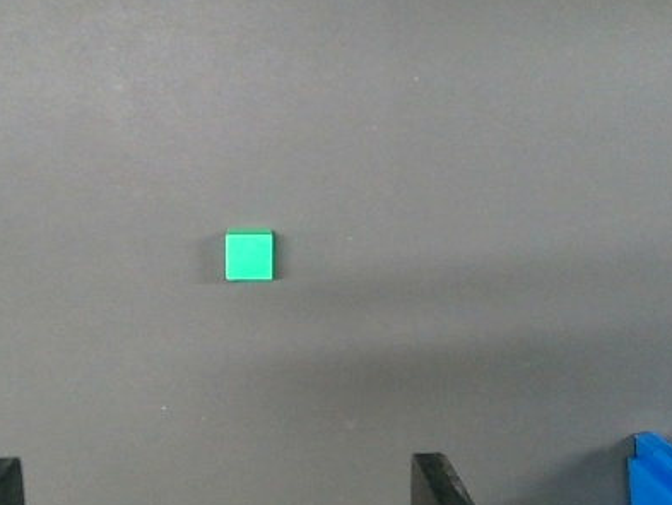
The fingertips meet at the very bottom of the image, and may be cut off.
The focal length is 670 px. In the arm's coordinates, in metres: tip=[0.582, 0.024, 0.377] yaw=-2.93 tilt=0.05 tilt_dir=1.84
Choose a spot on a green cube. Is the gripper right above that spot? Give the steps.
Green cube: at (250, 245)
Going straight down, the gripper lands at: (247, 267)
Offset right in the picture: about 0.003 m
Offset up in the picture: about 0.018 m
Picture right, in the arm's axes = (cos(yaw), sin(yaw)) = (cos(-2.93), sin(-2.93)) = (-0.978, -0.210)
Picture up, in the arm's axes = (-sin(yaw), cos(yaw)) = (0.210, -0.978)
Move = offset right * picture right + offset up * picture up = 0.003 * (-0.978, -0.210) + 0.018 * (0.210, -0.978) = (0.001, -0.018) m
New position = tip + move = (0.582, 0.024) + (0.001, -0.018) = (0.583, 0.006) m
Distance to move = sqrt(0.001^2 + (-0.018)^2) = 0.018 m
Lined up (within 0.02 m)? 0.018 < 0.02, so yes
